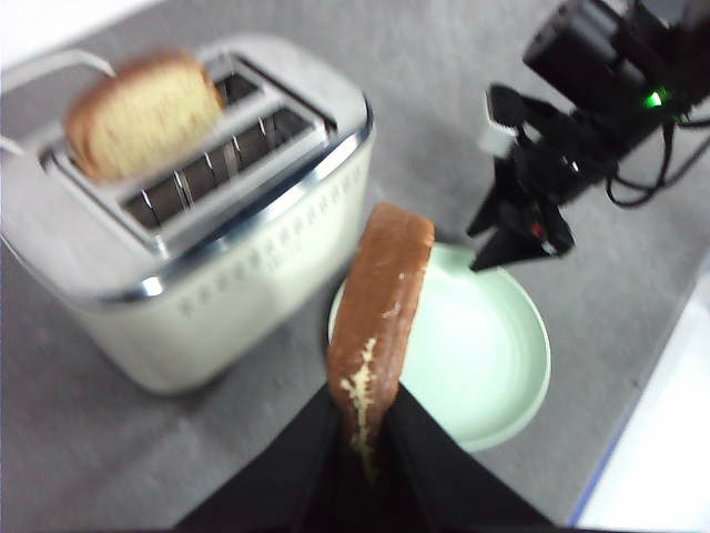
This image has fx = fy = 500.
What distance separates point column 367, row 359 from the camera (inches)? ~3.8 inches.
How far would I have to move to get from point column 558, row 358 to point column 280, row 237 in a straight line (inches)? ~11.9 inches.
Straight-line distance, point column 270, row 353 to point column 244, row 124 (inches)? ~8.1 inches.
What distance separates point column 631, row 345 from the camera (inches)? ~19.7 inches.
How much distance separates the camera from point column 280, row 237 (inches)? ~13.6 inches.
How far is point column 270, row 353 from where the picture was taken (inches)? ~18.1 inches.
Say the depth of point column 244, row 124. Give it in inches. ~14.2 inches.
